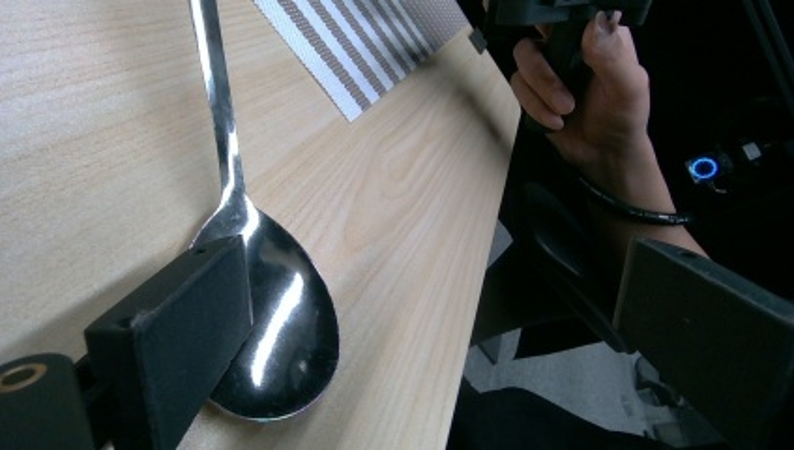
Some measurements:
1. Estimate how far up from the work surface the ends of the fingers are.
3.4 centimetres
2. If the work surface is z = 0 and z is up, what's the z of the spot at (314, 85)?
0.0 centimetres
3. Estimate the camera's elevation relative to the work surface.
9.3 centimetres
